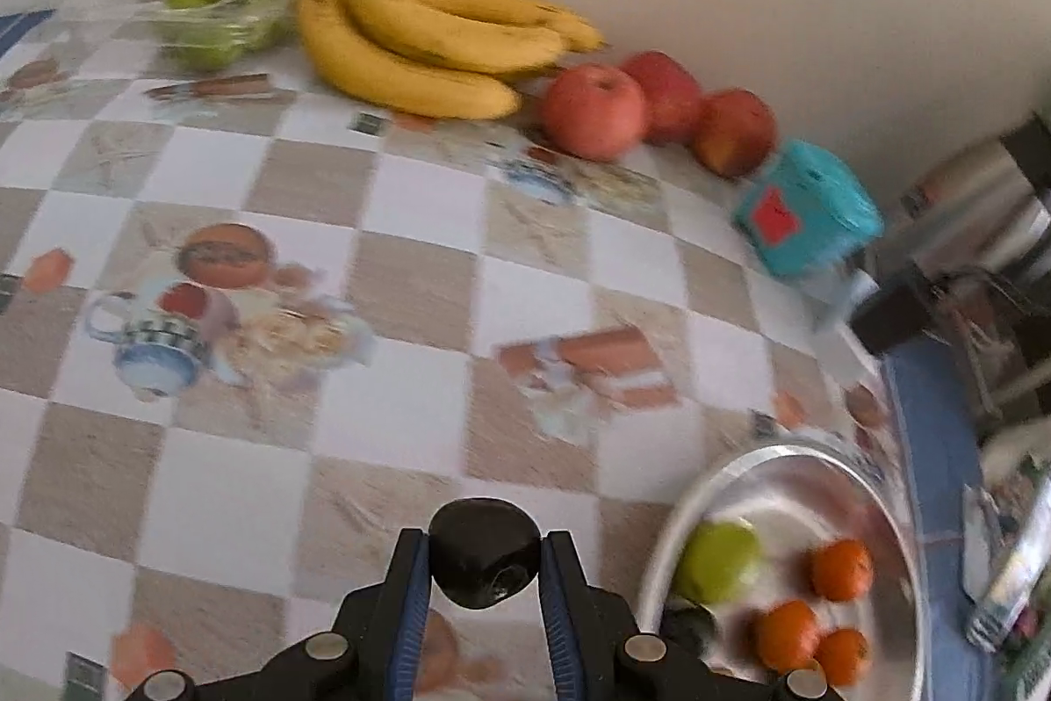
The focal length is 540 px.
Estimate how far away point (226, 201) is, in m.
0.26
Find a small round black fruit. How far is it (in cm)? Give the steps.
Location: (483, 550)
Endpoints: (485, 497), (485, 609)
Apparent span = 609 - 497 = 112 px
True span ≈ 2.6 cm
Depth = focal length × true span / apparent span = 540 × 2.6 / 112 = 12.5 cm
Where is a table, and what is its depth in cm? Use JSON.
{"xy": [380, 276], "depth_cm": 26.6}
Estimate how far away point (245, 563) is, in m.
0.20
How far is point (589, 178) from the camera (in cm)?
34.2
